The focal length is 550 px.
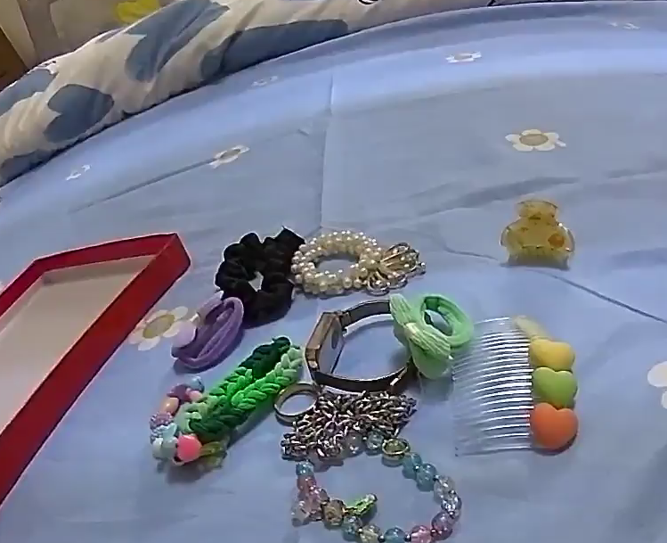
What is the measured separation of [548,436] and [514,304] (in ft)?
0.318

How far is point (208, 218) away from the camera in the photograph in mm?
493

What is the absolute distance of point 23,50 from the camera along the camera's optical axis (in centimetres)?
165.6

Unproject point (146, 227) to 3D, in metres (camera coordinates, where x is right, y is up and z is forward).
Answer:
(-0.184, 0.050, 0.526)

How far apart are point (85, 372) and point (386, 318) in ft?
0.655

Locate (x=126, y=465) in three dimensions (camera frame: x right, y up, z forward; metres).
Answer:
(-0.110, -0.096, 0.260)

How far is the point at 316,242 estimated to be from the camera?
14.84 inches

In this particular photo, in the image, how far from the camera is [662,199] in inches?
13.11

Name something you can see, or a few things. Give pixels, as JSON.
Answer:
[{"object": "beaded bracelet", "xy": [383, 498]}]

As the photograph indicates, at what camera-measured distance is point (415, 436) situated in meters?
0.224

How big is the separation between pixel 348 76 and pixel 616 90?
0.370 meters

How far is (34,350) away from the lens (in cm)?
40.8

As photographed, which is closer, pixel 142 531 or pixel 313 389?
pixel 142 531

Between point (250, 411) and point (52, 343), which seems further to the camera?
point (52, 343)

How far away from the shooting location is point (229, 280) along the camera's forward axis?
0.355 m

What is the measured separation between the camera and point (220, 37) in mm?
951

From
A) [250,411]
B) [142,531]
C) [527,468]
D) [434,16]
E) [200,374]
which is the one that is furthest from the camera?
[434,16]

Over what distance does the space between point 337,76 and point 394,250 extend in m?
0.496
